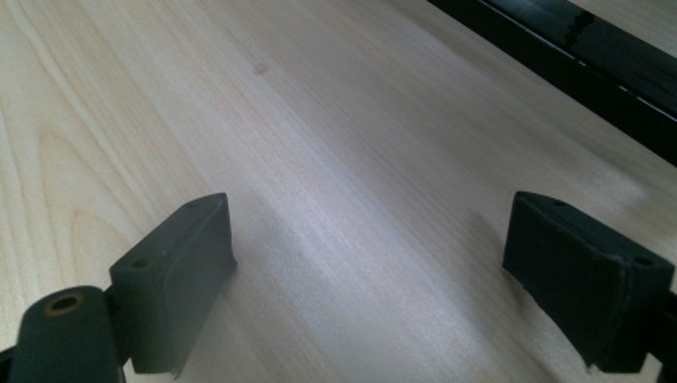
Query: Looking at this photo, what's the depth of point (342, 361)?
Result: It's roughly 0.090 meters from the lens.
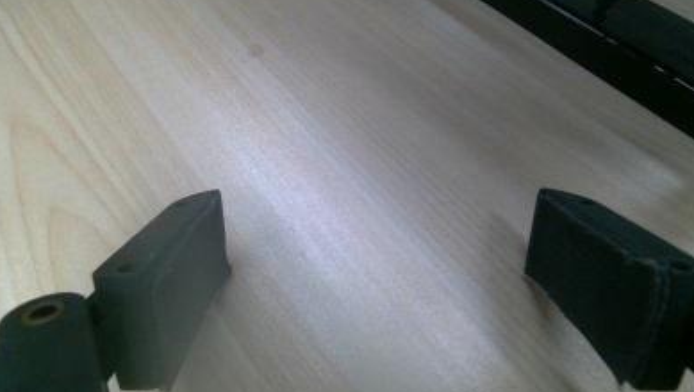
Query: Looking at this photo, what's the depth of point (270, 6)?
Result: It's roughly 0.154 meters from the lens.
